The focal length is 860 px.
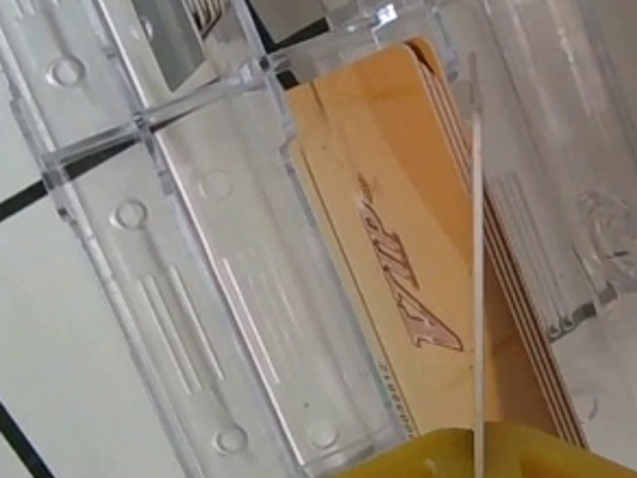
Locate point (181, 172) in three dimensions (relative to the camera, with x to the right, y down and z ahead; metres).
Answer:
(-0.032, -0.016, 0.214)

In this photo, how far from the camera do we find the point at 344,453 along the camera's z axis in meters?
0.225

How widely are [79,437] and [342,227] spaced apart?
0.106 meters

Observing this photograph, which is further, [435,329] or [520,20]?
[520,20]

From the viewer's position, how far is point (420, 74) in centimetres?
11.9

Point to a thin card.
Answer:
(477, 285)

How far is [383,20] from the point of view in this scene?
13.6 cm

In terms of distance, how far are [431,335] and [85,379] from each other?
0.109 meters

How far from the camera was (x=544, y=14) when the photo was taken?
213mm

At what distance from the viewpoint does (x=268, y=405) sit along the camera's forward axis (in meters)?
0.223

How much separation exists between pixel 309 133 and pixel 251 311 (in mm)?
81

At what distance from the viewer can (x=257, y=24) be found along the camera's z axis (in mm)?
140

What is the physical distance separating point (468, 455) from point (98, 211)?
150mm

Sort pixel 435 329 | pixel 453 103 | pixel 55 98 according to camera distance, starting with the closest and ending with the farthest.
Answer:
1. pixel 453 103
2. pixel 435 329
3. pixel 55 98

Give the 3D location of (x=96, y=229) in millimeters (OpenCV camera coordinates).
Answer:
(-52, -3, 216)

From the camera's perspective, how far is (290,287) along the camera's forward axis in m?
0.218

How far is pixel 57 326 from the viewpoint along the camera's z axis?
0.220 meters

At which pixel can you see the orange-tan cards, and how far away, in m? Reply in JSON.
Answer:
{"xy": [398, 263], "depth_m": 0.143}

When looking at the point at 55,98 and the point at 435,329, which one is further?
the point at 55,98
